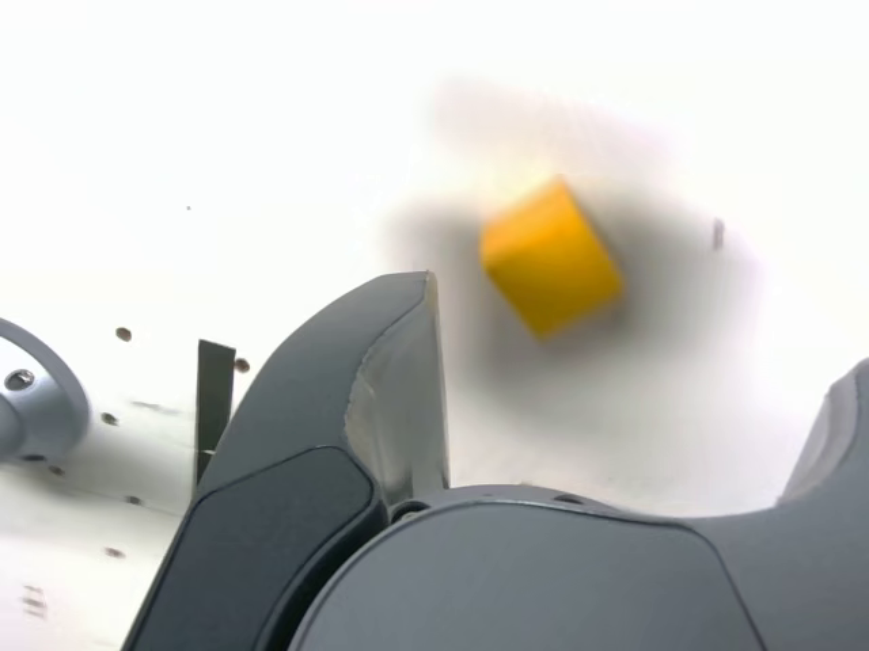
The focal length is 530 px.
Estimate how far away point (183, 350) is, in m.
0.279
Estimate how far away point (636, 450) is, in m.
0.288
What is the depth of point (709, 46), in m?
0.189
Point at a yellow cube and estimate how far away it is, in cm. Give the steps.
Location: (551, 259)
Edges: (500, 292), (595, 230)
Apparent size = sqrt((595 - 500)^2 + (292 - 230)^2) = 113 px
Actual size: about 4.1 cm
Depth = focal length * actual size / apparent size = 530 * 4.1 / 113 = 19.2 cm
